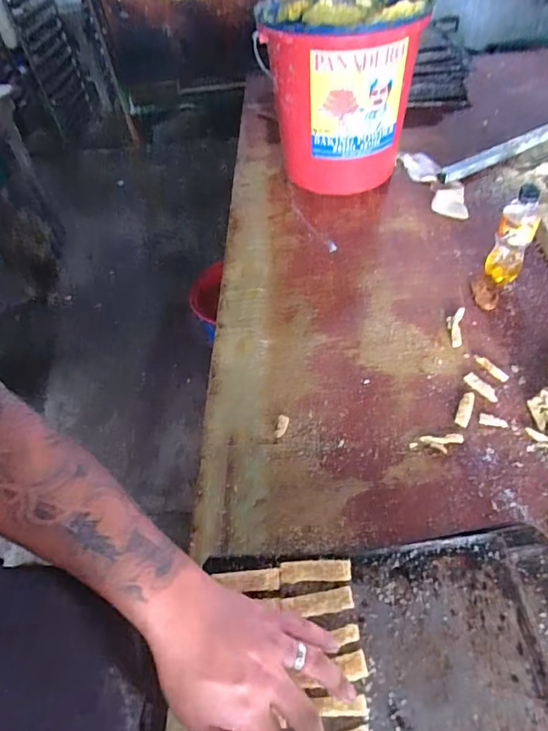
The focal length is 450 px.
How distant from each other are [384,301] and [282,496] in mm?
399

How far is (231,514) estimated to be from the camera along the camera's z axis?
1.873 ft

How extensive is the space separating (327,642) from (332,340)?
0.446m

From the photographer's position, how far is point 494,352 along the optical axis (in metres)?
0.695

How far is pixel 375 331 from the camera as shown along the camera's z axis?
74.8 centimetres

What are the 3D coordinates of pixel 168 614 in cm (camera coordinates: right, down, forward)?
(-8.1, 19.2, 35.6)

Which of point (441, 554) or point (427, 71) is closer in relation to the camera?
point (441, 554)

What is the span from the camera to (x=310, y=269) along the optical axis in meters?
0.873

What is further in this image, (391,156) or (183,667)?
(391,156)

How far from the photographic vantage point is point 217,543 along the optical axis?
54.6 centimetres

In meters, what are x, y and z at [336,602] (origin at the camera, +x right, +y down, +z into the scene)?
(0.064, 0.238, 0.458)

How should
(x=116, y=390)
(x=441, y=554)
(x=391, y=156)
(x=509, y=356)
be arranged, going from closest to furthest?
(x=441, y=554)
(x=509, y=356)
(x=391, y=156)
(x=116, y=390)

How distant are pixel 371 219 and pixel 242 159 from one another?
0.472m

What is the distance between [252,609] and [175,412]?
140.3cm

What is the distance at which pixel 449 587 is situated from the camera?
1.495ft

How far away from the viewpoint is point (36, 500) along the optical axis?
0.342 metres

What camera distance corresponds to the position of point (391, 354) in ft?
2.351

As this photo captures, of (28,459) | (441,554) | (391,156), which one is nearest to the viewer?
(28,459)

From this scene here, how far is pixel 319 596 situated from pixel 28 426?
321 millimetres

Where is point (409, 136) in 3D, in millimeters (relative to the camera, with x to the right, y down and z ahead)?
(378, -641, 1210)

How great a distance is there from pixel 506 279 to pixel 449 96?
86.1 centimetres

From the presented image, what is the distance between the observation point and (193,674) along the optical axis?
34.6cm
